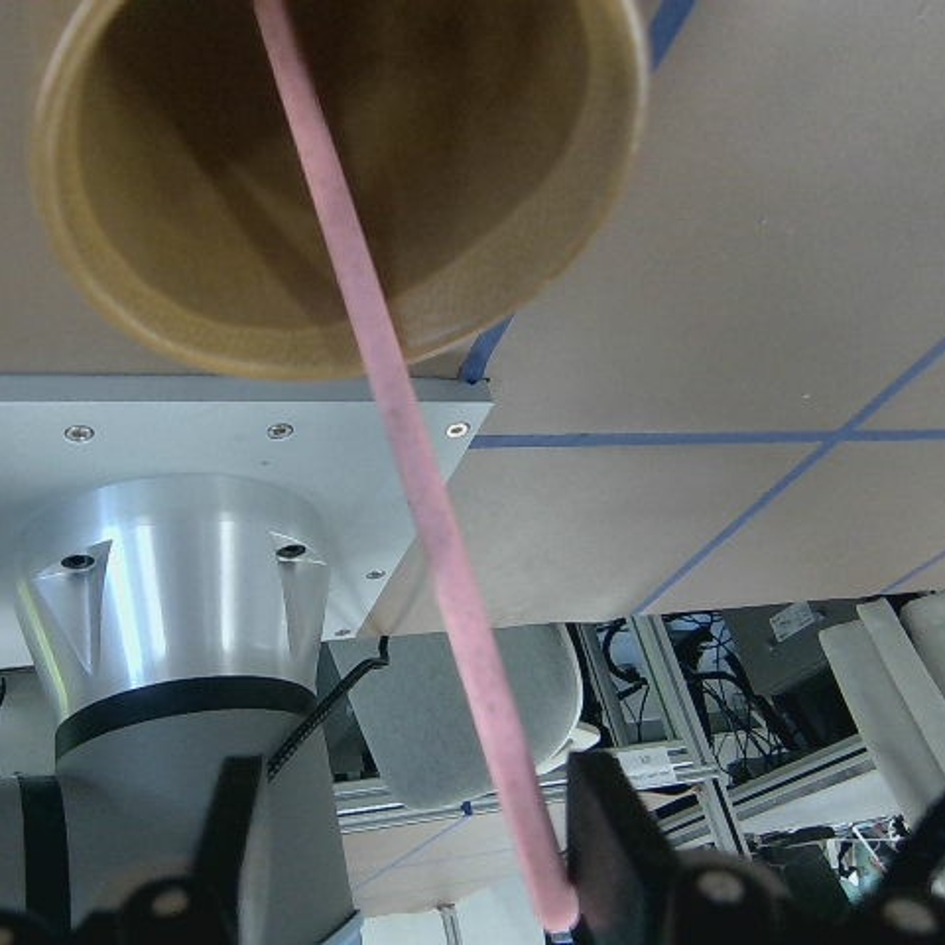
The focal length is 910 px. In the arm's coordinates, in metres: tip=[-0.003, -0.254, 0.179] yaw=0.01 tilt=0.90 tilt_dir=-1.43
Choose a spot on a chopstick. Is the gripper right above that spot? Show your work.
Chopstick: pixel (384, 392)
Spot straight below the gripper: (275, 137)
Offset right in the picture ≈ 0.003 m
Offset up in the picture ≈ 0.054 m, after correcting for the viewing angle (in raw pixels, the point is below the landing spot)
Picture right, in the arm's axes = (cos(yaw), sin(yaw)) = (cos(0.01), sin(0.01)) = (1.000, 0.010)
Picture up, in the arm's axes = (-sin(yaw), cos(yaw)) = (-0.010, 1.000)
Move = offset right × picture right + offset up × picture up = 0.003 × (1.000, 0.010) + 0.054 × (-0.010, 1.000) = (0.002, 0.054) m
Target = tip + move = (-0.003, -0.254) + (0.002, 0.054) = (-0.001, -0.200) m
Distance to move = √(0.002² + 0.054²) = 0.054 m
Lined up (within 0.02 m)? 0.054 ≥ 0.02, so no
